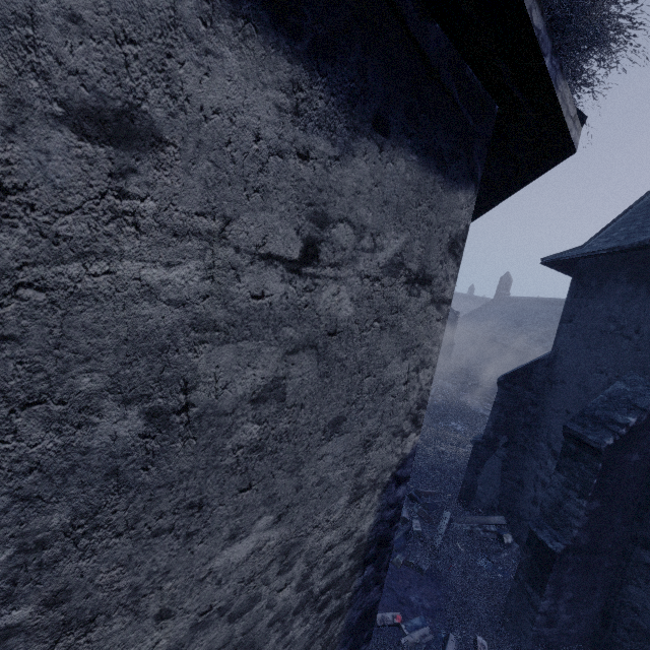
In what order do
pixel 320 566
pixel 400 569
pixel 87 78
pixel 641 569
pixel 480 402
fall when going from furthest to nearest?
pixel 480 402
pixel 400 569
pixel 641 569
pixel 320 566
pixel 87 78

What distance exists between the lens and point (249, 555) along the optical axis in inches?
76.4

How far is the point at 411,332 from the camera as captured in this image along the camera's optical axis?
257 centimetres

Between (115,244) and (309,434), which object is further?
(309,434)

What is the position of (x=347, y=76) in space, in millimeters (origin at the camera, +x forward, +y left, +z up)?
(1661, -117, 1269)

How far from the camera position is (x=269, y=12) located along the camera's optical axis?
1343 millimetres

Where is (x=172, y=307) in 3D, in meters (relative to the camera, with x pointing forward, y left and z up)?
(1.34, 0.63, 0.07)

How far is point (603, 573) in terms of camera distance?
17.8 feet

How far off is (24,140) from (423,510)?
9.38 m

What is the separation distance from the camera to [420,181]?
7.33 ft

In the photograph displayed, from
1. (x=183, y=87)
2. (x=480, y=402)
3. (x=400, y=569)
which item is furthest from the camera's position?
(x=480, y=402)

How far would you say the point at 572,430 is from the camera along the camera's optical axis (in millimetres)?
5426

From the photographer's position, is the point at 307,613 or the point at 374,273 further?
the point at 307,613

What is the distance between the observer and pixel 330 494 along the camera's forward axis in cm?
234

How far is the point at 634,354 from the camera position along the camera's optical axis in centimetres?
571

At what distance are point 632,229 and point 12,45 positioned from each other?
9110 mm

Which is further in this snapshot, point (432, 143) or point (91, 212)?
point (432, 143)

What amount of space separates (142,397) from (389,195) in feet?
5.79

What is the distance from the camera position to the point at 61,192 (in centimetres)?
104

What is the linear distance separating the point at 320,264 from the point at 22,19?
4.35 ft

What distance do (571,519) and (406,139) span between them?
6353 millimetres

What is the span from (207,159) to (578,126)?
255 centimetres

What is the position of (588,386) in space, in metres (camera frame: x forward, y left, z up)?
(6.64, -5.39, -1.26)
